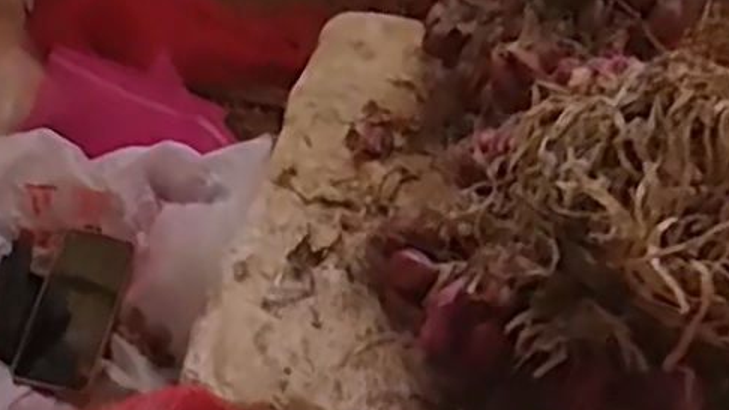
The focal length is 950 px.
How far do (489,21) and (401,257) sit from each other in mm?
207

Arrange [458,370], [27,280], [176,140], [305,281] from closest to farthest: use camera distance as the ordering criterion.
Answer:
[458,370]
[305,281]
[27,280]
[176,140]

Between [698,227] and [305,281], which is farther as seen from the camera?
[305,281]

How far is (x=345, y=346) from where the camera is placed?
61.8cm

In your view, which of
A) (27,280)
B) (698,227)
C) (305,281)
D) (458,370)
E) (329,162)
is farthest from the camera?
(27,280)

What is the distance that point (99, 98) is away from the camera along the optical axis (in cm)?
101.0

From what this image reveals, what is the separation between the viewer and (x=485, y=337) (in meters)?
0.566

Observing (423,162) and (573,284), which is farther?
(423,162)

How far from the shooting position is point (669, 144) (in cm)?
49.7

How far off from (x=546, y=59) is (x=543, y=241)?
171mm

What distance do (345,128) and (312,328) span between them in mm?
182

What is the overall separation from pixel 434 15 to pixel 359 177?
0.477 ft

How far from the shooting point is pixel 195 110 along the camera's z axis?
106.4 cm

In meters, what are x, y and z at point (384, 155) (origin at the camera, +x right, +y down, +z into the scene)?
(0.015, -0.037, 0.725)

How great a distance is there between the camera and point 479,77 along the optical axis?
71.0cm

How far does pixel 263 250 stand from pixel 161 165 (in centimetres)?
37.8

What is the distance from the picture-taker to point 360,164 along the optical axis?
28.31 inches

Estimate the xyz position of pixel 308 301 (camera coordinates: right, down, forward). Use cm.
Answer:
(-3.8, 6.5, 63.8)

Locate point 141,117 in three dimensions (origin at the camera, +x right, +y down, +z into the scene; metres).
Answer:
(-0.239, -0.094, 1.014)

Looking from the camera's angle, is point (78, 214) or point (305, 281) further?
point (78, 214)

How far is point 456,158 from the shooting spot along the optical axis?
621 millimetres

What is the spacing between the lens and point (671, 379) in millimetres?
533

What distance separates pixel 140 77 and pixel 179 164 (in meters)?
0.133
